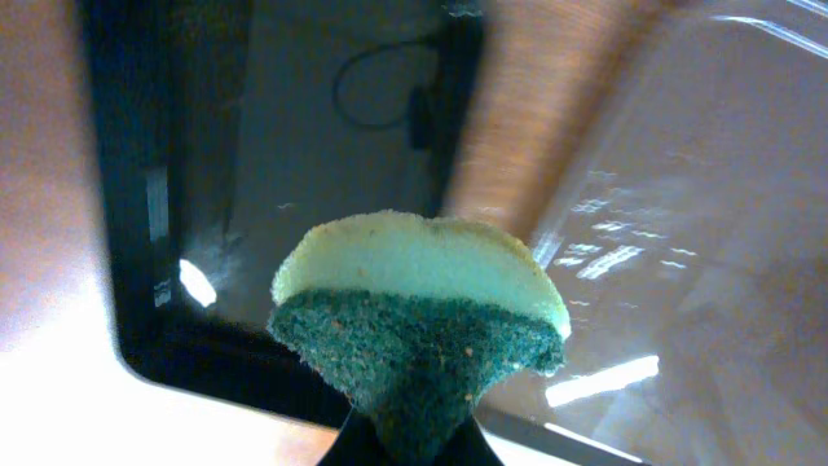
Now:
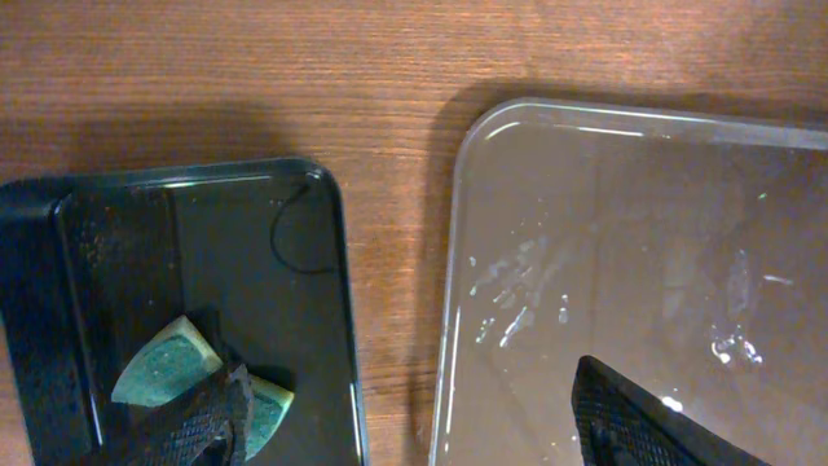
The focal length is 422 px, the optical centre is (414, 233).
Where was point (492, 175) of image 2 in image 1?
[674, 81]
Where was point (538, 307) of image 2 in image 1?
[651, 252]
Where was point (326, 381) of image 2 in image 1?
hidden
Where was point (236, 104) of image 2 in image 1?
out of view
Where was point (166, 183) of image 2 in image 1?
out of view
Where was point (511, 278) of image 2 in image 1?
[633, 212]
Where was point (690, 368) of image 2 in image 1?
[774, 371]
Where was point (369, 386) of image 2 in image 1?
hidden
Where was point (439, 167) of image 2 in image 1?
[613, 48]
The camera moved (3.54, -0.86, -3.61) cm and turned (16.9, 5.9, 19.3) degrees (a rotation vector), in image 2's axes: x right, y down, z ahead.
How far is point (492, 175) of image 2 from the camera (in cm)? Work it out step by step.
Same point in image 1: (674, 81)
Lens distortion: small
Corrected for the turn = (674, 81) rotated by (-16.9, -5.9, -19.3) degrees = (564, 154)
Disparity in x = 564 − 492 = 72 px
Pixels from centre = 564 − 414 = 150 px
Depth = (focal length × move right − pixels from centre × move ahead) / disparity = (422 × 3.54 − 150 × (-3.61)) / 72 = (1493.88 − (-541.5)) / 72 = 2035.38 / 72 = 28.3 cm
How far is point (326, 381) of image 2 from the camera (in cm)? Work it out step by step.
Same point in image 1: hidden, so can't triangulate
Depth ≈ 28.5 cm
